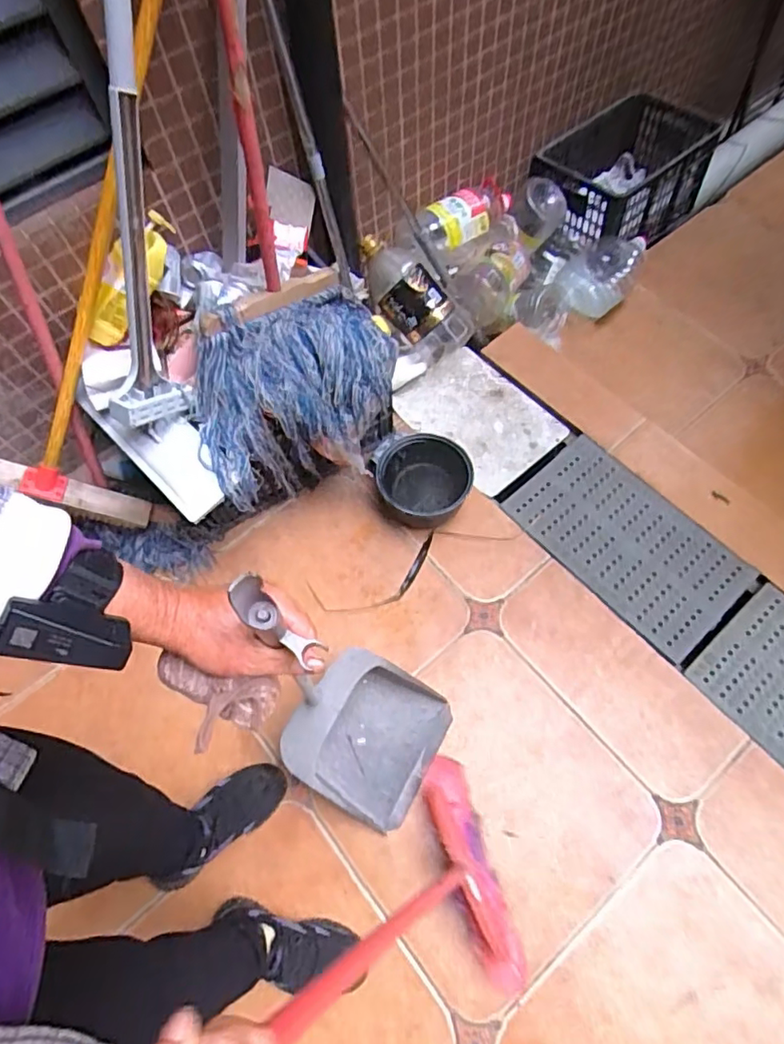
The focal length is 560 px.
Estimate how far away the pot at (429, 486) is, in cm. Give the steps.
Edges: (373, 480), (473, 480)
Physical size ≈ 21.7 cm
Apparent size = 473 − 373 = 100 px
Depth = focal length × physical size ÷ apparent size = 560 × 21.7 ÷ 100 = 121.5 cm
